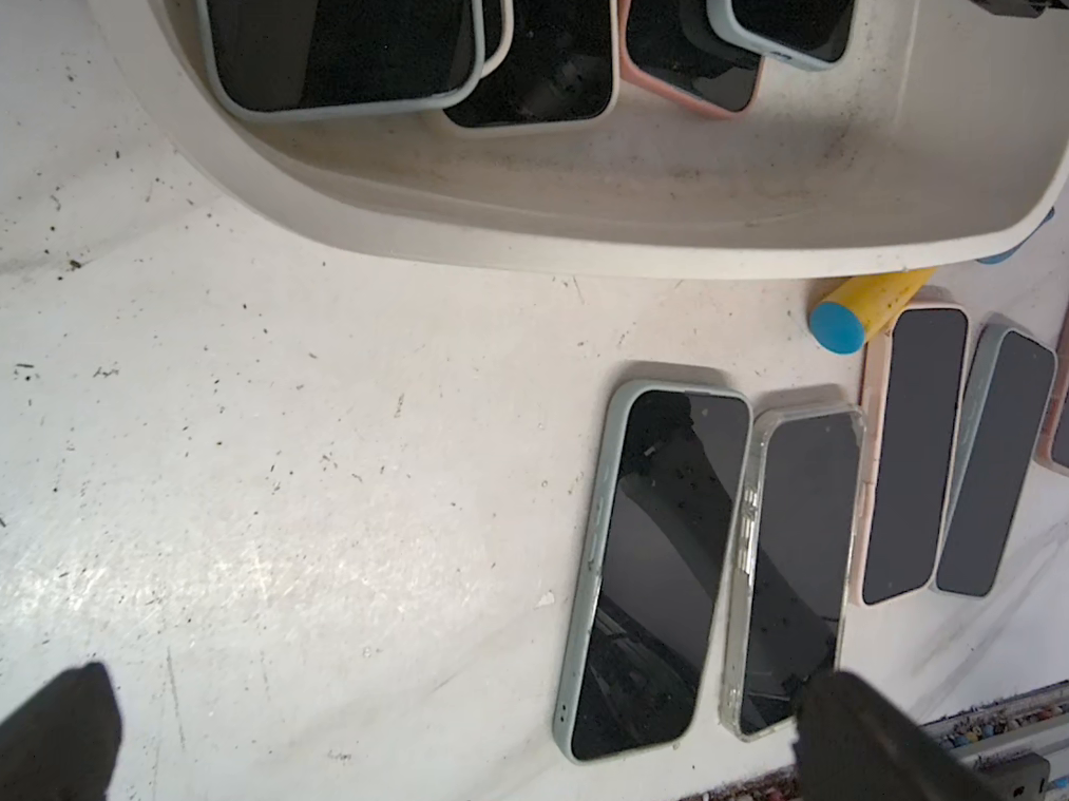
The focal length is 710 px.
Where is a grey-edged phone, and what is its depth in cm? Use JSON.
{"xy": [1013, 363], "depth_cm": 42.1}
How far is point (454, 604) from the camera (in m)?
0.265
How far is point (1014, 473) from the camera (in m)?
0.437
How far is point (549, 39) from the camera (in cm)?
24.0
